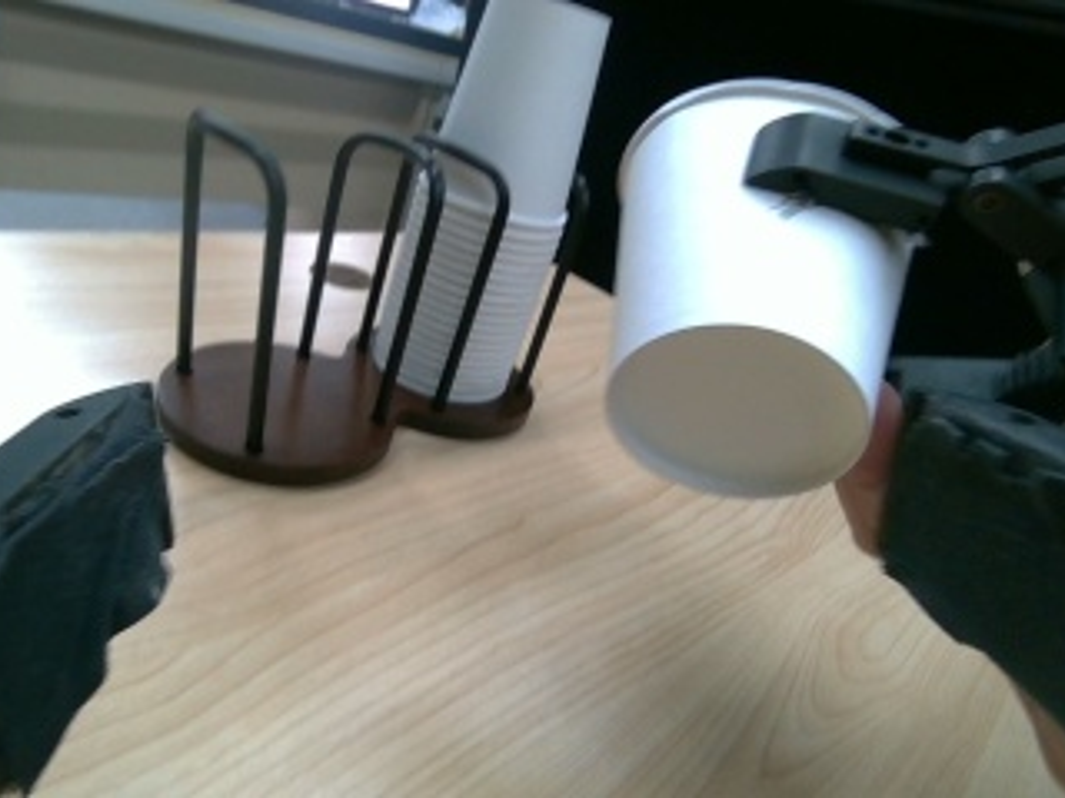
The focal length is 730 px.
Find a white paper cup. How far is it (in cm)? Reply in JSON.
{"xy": [760, 280], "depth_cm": 14.4}
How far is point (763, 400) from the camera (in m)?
0.15
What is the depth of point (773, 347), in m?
0.14
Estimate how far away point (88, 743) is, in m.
0.18
